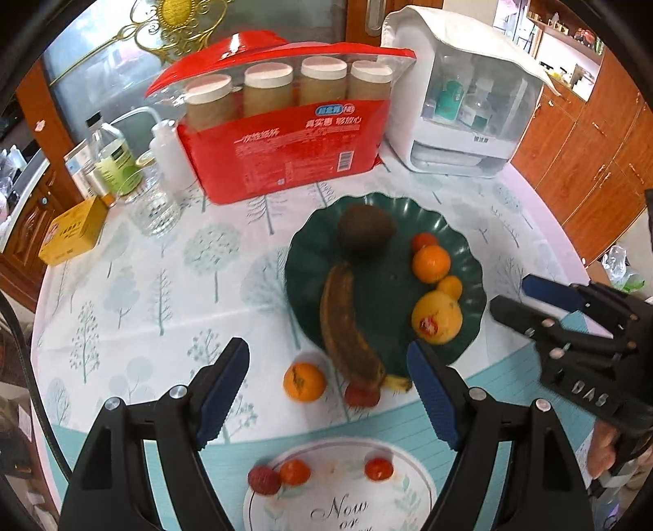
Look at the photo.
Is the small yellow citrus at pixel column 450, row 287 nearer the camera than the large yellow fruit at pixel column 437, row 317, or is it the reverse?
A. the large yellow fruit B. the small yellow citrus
A

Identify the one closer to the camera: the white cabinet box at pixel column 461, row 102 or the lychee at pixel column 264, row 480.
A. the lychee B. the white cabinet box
A

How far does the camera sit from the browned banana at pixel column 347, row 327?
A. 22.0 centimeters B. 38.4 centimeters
A

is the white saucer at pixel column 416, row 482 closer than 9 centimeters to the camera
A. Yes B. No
B

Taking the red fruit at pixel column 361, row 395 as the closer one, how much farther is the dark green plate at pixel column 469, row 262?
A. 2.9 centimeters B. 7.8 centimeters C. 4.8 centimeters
B

